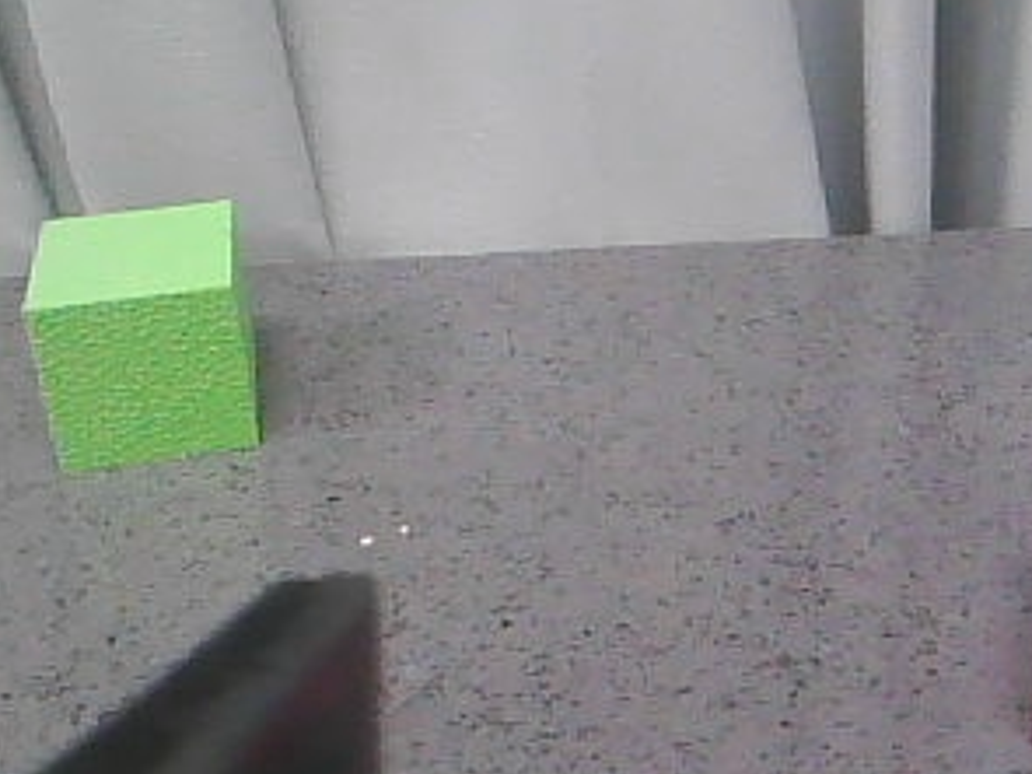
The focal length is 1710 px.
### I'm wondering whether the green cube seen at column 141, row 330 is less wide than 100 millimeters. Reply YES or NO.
YES

